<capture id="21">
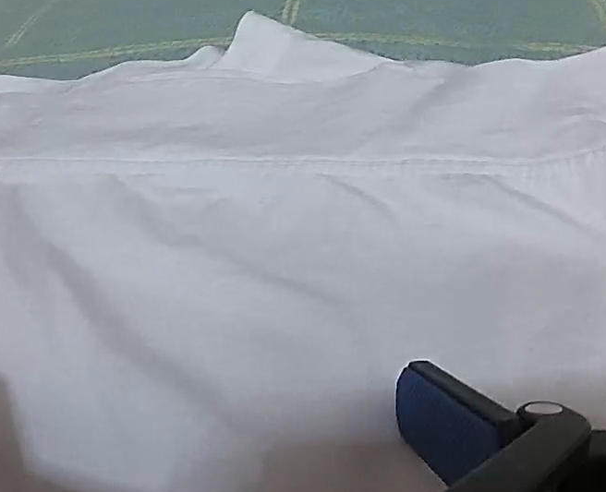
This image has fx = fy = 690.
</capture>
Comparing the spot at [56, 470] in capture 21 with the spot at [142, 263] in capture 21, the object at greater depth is the spot at [142, 263] in capture 21.
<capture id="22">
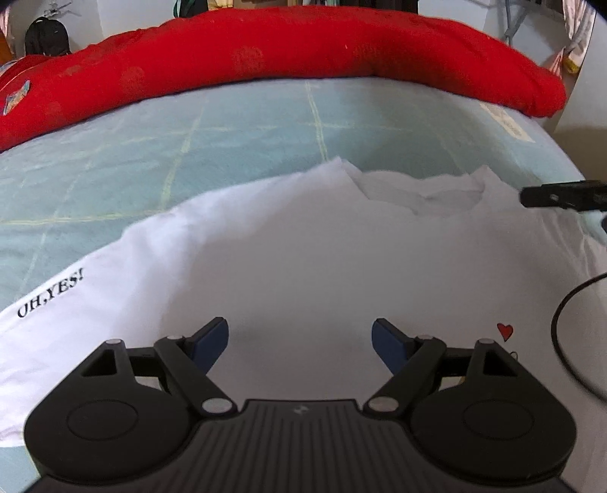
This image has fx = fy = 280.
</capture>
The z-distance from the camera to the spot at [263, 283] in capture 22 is 18.6 cm.
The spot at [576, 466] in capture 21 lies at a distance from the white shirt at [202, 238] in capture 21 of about 12.0 cm.
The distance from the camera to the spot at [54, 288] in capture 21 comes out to 17.7 cm.
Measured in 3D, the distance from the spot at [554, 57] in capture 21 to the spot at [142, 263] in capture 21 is 19.5 cm.
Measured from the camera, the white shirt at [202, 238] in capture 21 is 18.3 cm away.
